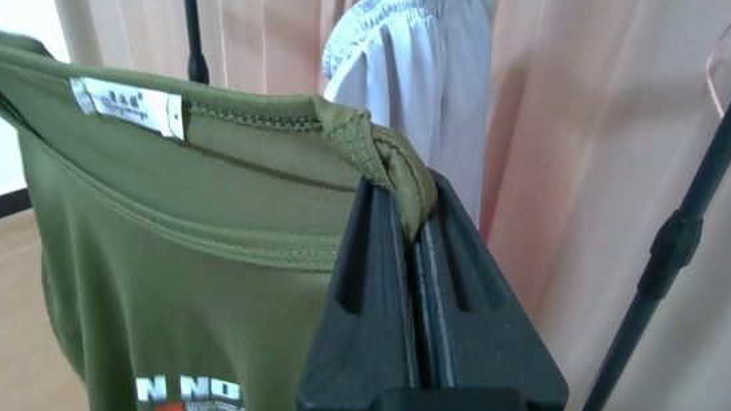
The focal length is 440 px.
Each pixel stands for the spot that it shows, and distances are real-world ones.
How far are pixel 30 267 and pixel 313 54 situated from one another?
1241 mm

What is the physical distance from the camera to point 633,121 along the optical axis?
0.605 metres

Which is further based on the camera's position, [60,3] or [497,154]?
[60,3]

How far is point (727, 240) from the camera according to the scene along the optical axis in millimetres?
617

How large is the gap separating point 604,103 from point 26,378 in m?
1.411

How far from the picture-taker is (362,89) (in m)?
0.382

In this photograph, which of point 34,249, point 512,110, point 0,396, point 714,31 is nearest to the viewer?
point 714,31

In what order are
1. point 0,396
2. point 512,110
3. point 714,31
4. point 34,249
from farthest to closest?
point 34,249 → point 0,396 → point 512,110 → point 714,31

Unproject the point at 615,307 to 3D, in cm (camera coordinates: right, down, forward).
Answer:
(44.5, 18.1, 76.2)

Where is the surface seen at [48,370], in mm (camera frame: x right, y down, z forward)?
(-808, 421, 1109)

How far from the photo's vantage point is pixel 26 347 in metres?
1.161

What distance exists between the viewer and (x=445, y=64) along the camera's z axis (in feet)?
1.461

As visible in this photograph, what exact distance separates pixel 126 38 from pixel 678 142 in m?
1.208

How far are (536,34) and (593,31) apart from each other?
0.253 feet

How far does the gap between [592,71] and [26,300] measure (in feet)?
5.151

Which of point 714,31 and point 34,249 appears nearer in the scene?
point 714,31

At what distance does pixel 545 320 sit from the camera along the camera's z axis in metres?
0.845

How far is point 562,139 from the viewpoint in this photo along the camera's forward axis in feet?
2.203

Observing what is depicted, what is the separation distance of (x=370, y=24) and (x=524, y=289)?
63.6 cm

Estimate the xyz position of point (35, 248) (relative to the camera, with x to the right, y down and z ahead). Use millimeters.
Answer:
(-1128, 147, 1480)

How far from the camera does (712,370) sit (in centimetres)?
71.9

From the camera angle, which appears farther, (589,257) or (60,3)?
(60,3)

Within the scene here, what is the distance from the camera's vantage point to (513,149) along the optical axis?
0.722 m
